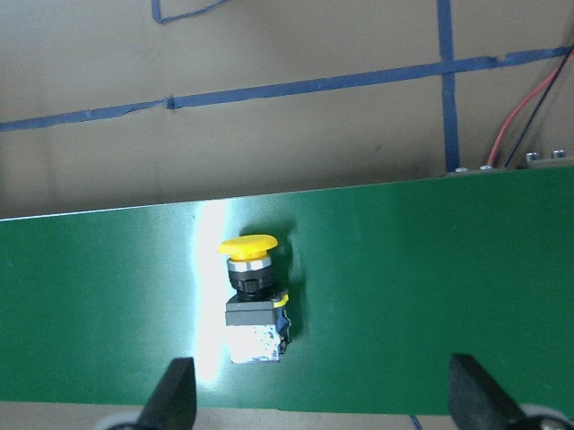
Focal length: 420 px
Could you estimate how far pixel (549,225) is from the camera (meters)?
0.247 meters.
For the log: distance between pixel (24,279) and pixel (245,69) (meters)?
0.250 meters.
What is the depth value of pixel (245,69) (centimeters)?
35.6 centimeters.
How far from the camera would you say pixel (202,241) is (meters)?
0.298 meters.
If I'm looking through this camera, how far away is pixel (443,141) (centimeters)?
32.2 centimeters.
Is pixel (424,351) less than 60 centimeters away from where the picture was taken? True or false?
True.
